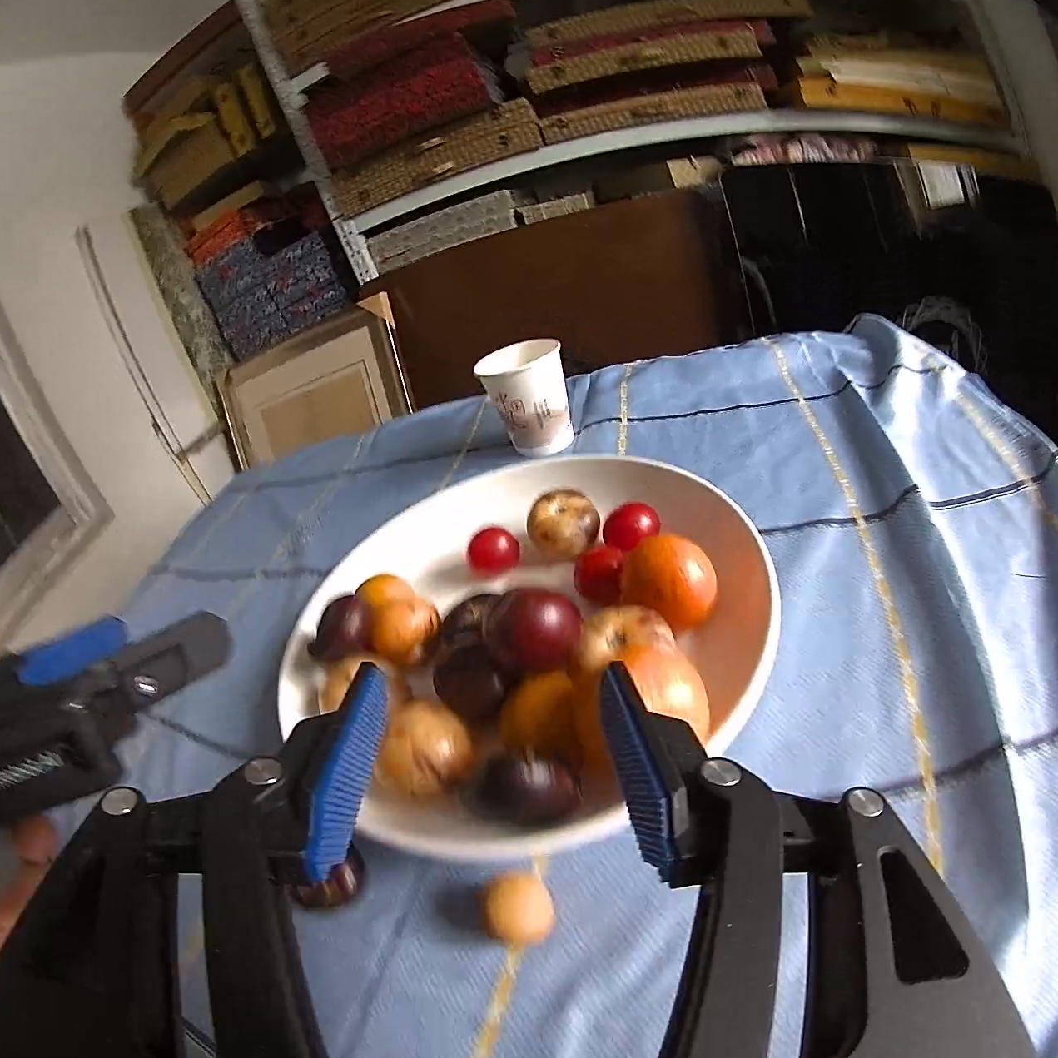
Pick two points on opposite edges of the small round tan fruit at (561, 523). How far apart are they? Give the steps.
True size ≈ 4.0 cm
Opposite edges: (538, 547), (588, 498)
Size in pixels = √((588 - 538)² + (547 - 498)²) = 70 px
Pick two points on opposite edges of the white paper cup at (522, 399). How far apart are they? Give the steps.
True size ≈ 5.9 cm
Opposite edges: (494, 404), (566, 393)
Size in pixels = √((566 - 494)² + (404 - 393)²) = 73 px
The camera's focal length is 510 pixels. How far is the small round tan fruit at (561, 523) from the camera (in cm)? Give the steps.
Distance = focal length × true size / size in pixels = 510 × 4.0 / 70 = 29.1 cm
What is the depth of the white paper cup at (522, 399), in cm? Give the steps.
Distance = focal length × true size / size in pixels = 510 × 5.9 / 73 = 41.2 cm
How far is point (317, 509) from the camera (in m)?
0.496
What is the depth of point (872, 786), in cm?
14.2
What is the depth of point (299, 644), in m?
0.277
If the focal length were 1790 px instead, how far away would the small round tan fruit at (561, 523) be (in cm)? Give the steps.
Distance = focal length × true size / size in pixels = 1790 × 4.0 / 70 = 102.3 cm
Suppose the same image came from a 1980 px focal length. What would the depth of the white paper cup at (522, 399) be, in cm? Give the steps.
Distance = focal length × true size / size in pixels = 1980 × 5.9 / 73 = 160.0 cm
